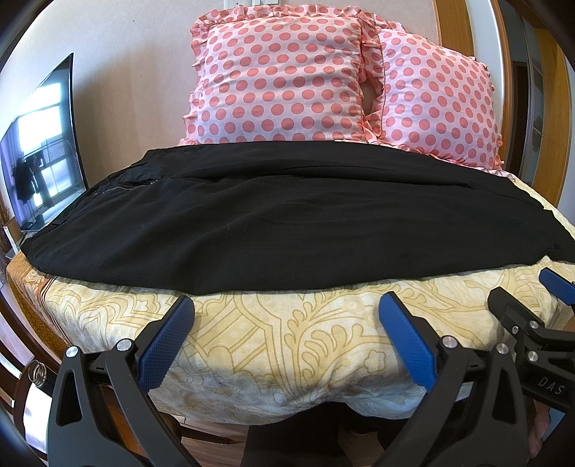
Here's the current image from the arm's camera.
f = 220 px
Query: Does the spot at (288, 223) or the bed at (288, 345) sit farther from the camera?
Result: The more distant is the spot at (288, 223).
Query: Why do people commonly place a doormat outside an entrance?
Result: A doormat allows people to wipe dirt and moisture from their shoes before entering.
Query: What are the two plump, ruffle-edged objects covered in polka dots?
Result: They are pillows.
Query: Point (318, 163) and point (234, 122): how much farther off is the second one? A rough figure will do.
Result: 0.17 meters more distance.
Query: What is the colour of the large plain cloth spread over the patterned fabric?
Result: Black.
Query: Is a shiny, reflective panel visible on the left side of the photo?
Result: Yes, a shiny, reflective panel is visible on the left side.
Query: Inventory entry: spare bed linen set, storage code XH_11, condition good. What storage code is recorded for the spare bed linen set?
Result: The recorded storage code is XH_11.
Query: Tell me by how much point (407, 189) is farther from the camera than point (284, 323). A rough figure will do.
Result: Roughly 0.14 meters farther from the camera.
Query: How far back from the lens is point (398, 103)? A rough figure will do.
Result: Maybe 0.42 meters.
